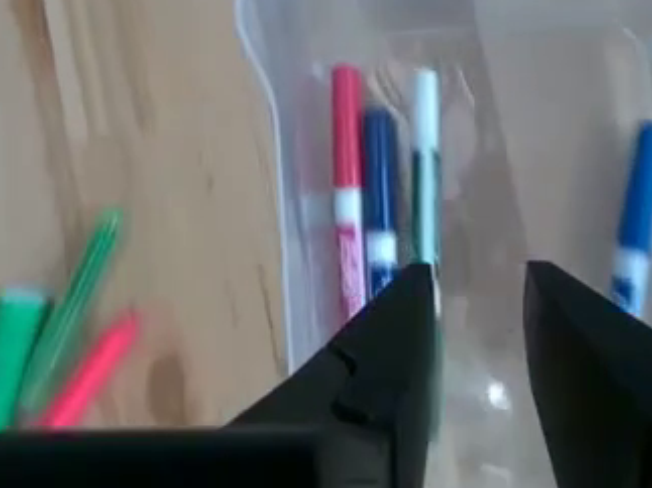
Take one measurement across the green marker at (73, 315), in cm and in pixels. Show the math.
Physical size ≈ 8.9 cm
Edge pixels: (27, 415), (121, 212)
Size in the image = sqrt((121 - 27)^2 + (415 - 212)^2) = 224 px
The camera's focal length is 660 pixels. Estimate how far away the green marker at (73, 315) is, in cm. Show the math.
Distance from the camera = focal length * physical size / size in the image = 660 * 8.9 / 224 = 26.2 cm
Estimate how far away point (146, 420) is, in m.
0.263
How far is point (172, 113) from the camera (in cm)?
26.6
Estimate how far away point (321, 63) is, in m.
0.260
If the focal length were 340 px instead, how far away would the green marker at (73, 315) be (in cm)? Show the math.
Distance from the camera = focal length * physical size / size in the image = 340 * 8.9 / 224 = 13.5 cm
